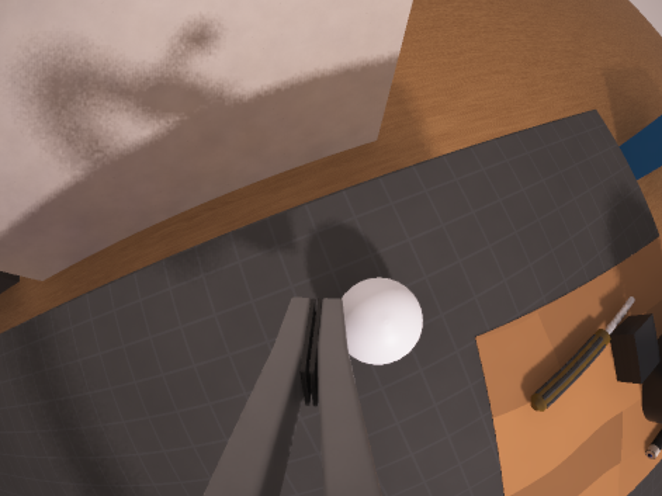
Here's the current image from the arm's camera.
What's the distance to the ball at [381, 321] from the camera position?
roughly 115mm
Which one's further back, the spot at pixel [516, 184] or the spot at pixel [383, 42]?
the spot at pixel [383, 42]
What's the 3D distance the ball at [381, 321] to the block at [634, 349]?
roughly 187mm
Quick one: depth of the spot at pixel [568, 47]?
roughly 1029mm
Can you estimate how far the screwdriver at [576, 364] is from the spot at pixel [568, 47]?
roughly 1863mm
The block at [634, 349] is how far from the camera?
roughly 122mm
From this vantage point, how far off is the spot at pixel [541, 217]?
roughly 166mm
Find the distance between the spot at pixel [516, 184] and the spot at pixel [623, 148].
roughly 1437mm
